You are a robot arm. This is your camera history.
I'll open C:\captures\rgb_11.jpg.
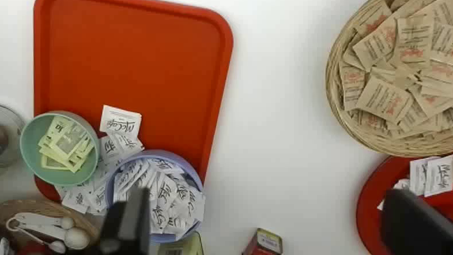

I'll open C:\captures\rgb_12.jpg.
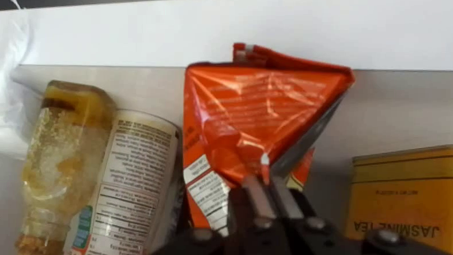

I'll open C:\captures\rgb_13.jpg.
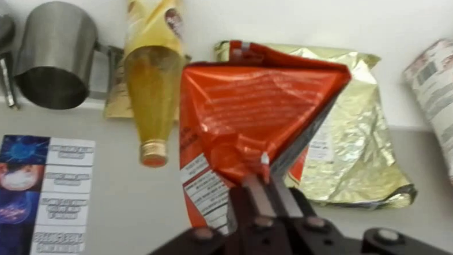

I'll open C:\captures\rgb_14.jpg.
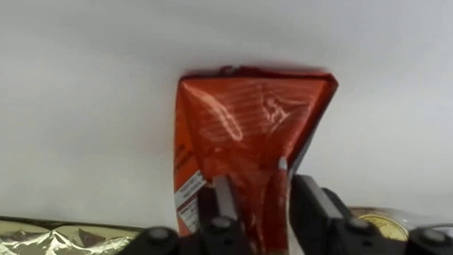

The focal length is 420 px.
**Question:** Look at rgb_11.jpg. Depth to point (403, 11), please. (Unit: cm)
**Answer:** 56.0

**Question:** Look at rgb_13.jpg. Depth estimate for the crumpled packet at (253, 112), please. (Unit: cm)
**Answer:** 16.3

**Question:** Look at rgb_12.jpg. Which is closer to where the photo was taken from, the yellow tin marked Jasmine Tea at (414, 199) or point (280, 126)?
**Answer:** point (280, 126)

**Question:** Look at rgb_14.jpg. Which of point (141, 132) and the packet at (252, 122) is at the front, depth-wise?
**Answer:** packet at (252, 122)

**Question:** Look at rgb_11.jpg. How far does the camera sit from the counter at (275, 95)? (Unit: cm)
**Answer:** 62.6

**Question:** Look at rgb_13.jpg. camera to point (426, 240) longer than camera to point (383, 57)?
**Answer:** no

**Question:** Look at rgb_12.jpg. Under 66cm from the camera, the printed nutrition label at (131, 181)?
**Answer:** yes

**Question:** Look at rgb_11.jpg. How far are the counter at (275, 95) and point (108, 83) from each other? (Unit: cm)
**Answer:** 25.0

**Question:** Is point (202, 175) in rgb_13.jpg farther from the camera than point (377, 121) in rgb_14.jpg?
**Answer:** no

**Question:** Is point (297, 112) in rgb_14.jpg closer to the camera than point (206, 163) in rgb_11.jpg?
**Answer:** yes

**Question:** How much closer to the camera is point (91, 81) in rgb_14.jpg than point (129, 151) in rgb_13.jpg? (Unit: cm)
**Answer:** 43.2

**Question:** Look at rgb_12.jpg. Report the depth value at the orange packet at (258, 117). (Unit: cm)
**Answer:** 16.5

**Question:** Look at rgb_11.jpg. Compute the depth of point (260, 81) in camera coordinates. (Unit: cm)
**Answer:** 62.0

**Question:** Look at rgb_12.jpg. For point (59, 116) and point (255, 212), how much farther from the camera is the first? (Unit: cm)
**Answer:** 12.8

